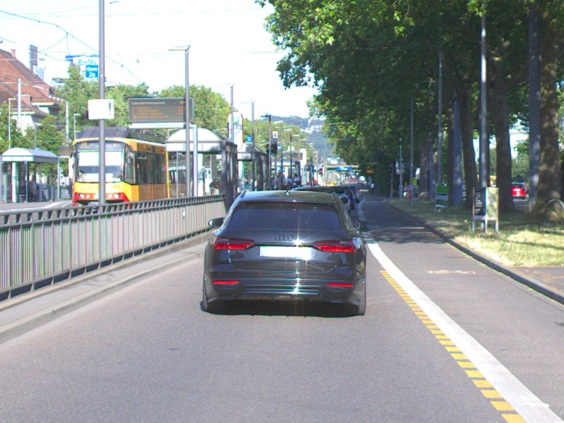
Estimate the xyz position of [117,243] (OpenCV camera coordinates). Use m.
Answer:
(-2.50, 0.49, 27.45)

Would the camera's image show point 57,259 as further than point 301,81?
No

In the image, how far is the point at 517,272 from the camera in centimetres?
3045

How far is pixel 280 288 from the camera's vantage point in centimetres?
1942

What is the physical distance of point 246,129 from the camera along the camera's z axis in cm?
6423

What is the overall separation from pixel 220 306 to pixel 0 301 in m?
2.61

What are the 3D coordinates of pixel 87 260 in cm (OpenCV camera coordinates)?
(-265, 66, 2463)

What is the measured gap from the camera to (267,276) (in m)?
19.6

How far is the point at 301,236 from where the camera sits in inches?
764

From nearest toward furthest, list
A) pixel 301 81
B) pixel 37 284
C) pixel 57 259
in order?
pixel 37 284 → pixel 57 259 → pixel 301 81

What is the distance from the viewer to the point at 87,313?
66.0 ft

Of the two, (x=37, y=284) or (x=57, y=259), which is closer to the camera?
(x=37, y=284)

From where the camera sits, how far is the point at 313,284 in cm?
1947

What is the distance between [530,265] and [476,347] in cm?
1431

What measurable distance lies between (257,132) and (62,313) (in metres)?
45.5

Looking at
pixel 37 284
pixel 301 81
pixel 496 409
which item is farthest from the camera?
pixel 301 81

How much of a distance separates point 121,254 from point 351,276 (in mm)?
8896

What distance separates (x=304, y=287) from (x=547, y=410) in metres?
7.32

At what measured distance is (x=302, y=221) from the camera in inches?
774

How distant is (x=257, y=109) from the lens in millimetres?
64192

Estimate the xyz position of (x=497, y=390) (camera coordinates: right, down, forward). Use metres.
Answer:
(1.59, 1.32, 13.33)

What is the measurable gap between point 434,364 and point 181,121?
104ft
